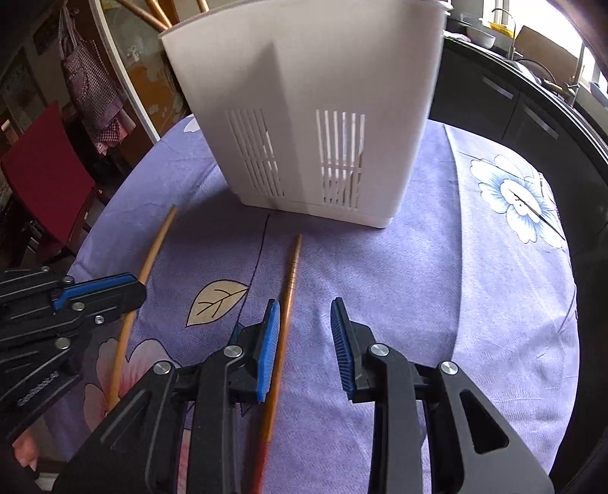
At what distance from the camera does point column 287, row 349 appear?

The depth of point column 287, row 349 is 13.9 cm.

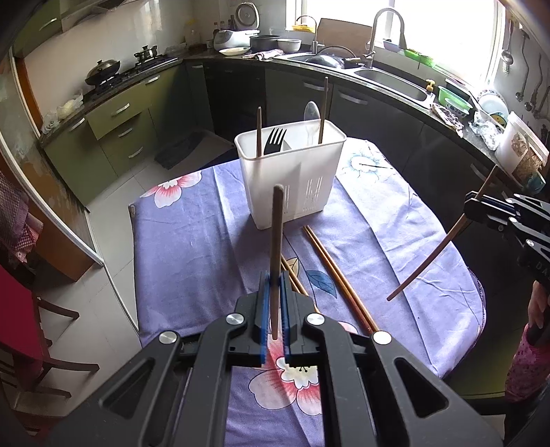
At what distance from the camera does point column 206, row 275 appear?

The depth of point column 206, row 275 is 32.2 cm.

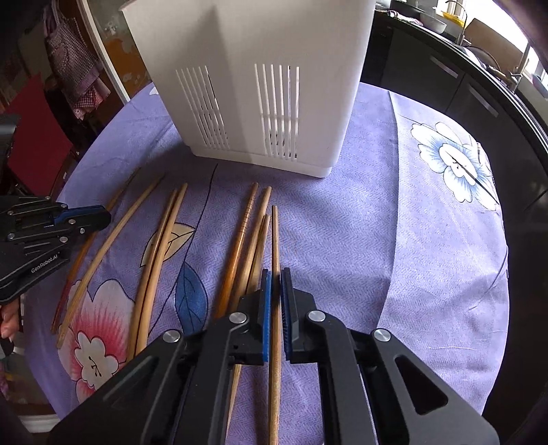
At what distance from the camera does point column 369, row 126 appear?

The depth of point column 369, row 126 is 19.6 cm.

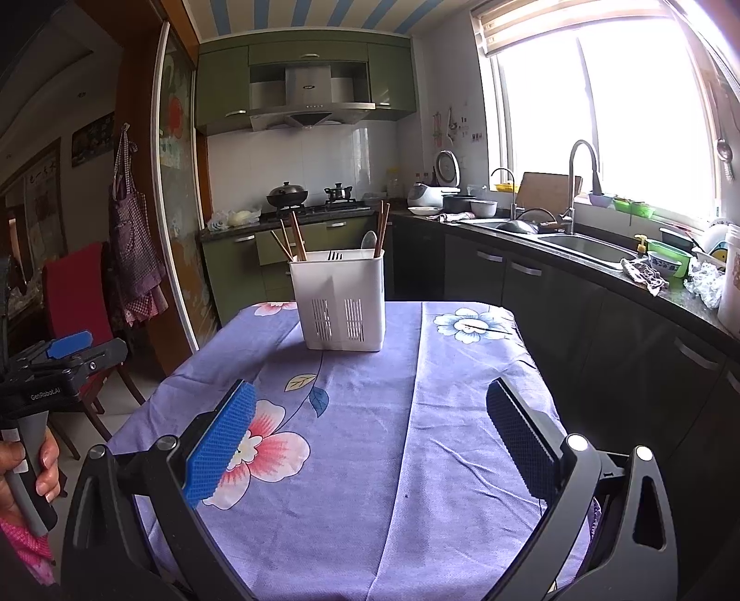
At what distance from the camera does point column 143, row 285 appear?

The depth of point column 143, row 285 is 109.7 cm.

